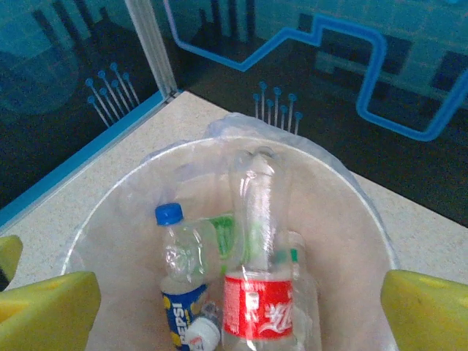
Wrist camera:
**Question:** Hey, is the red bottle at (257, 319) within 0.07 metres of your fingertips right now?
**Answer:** no

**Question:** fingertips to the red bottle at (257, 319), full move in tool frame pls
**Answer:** right by 0.016 metres, down by 0.133 metres, forward by 0.089 metres

